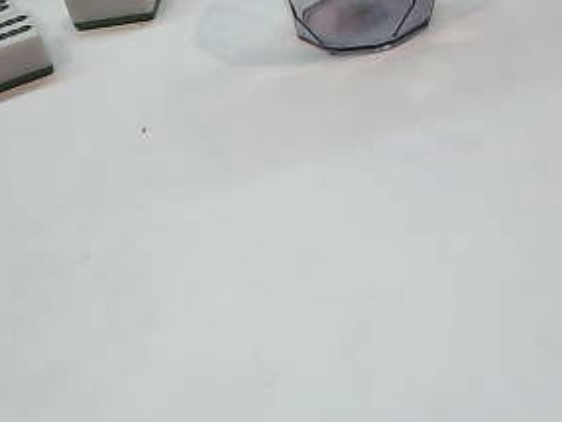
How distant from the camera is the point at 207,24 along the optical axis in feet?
1.423

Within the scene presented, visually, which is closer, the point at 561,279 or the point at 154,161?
the point at 561,279

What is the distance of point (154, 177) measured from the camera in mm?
344

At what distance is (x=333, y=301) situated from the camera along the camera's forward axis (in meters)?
0.277

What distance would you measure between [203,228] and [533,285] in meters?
0.113

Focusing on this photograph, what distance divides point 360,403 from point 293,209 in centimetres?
8.7

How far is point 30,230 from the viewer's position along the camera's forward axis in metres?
0.333

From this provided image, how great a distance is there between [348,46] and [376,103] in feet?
0.143

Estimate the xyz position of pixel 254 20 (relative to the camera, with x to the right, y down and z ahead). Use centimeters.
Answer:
(-1.3, -9.2, 42.7)

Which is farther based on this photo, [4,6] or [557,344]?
[4,6]

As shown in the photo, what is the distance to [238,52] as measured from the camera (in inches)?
15.98

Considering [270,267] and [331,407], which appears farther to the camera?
[270,267]

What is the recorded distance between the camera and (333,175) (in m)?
0.324

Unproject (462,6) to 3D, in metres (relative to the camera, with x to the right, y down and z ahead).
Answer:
(0.081, -0.091, 0.398)

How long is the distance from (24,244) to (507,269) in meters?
0.172

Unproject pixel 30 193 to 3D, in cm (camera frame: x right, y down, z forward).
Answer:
(-10.0, -0.7, 35.1)

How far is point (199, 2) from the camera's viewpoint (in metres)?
0.453

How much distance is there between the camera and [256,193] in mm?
325

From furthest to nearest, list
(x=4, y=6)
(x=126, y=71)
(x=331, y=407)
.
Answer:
(x=4, y=6) → (x=126, y=71) → (x=331, y=407)

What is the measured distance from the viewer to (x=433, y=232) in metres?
0.292

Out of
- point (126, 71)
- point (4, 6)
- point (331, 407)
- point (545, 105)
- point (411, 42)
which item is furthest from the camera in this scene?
point (4, 6)

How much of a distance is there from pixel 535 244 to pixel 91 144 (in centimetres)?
18.6

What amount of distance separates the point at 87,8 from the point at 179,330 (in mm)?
229
